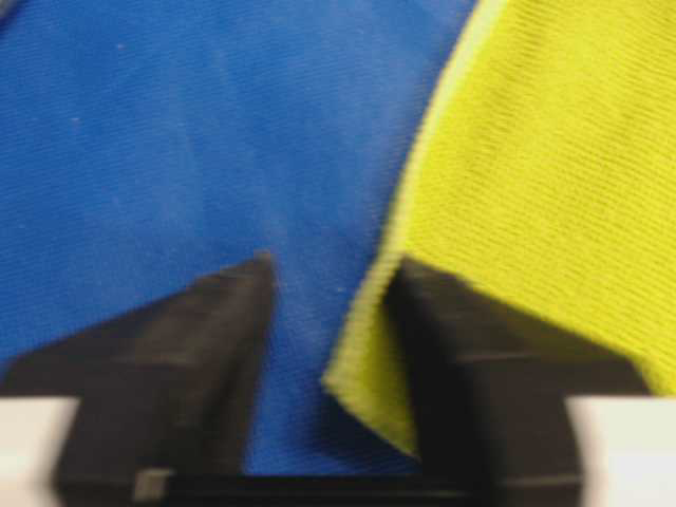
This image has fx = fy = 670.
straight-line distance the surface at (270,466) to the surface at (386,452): 31 millimetres.
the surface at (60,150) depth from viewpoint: 180 millimetres.
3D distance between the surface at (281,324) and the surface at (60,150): 76 millimetres.
